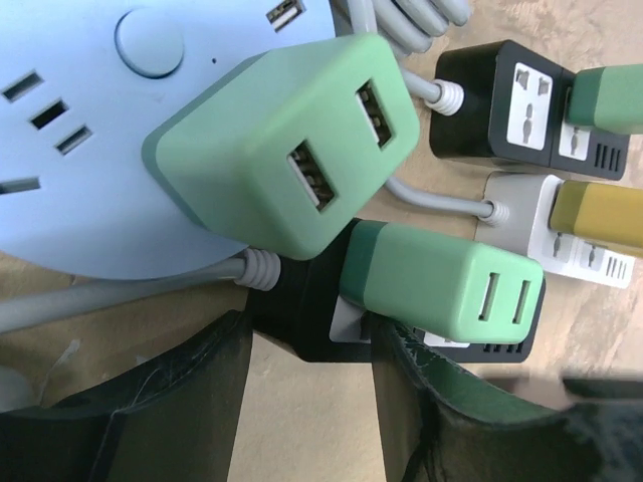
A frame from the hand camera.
the green plug located at [440, 281] grip opening	2.5 cm
object length the green plug located at [440, 281]	5.7 cm
shallower of the green plug located at [440, 281] and the yellow plug located at [626, 218]	the green plug
